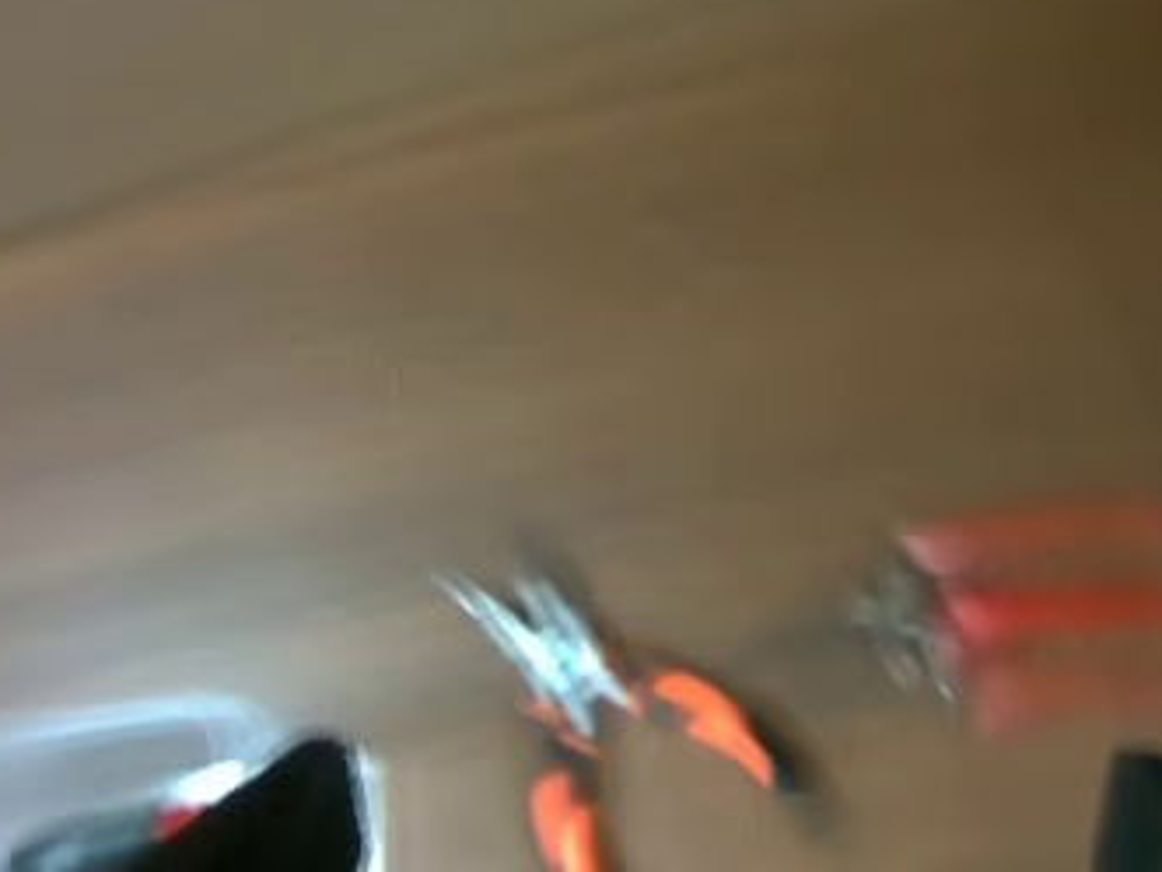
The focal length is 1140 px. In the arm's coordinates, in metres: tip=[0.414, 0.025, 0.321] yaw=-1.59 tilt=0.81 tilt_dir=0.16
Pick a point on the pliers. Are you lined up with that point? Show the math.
Pliers: pixel (999, 586)
Going straight down, the gripper lands at: (906, 808)
Error right in the image ~ 0.038 m
Error up in the image ~ 0.079 m
Image right, in the arm's axes = (cos(yaw), sin(yaw)) = (cos(-1.59), sin(-1.59)) = (-0.019, -1.000)
Image up, in the arm's axes = (-sin(yaw), cos(yaw)) = (1.000, -0.019)
Move = error right * image right + error up * image up = 0.038 * (-0.019, -1.000) + 0.079 * (1.000, -0.019) = (0.078, -0.040) m
Goal = tip + move = (0.414, 0.025) + (0.078, -0.040) = (0.492, -0.015) m
Distance to move = sqrt(0.078**2 + (-0.040)**2) = 0.088 m
Lined up (within 0.02 m)? 0.088 >= 0.02, so no
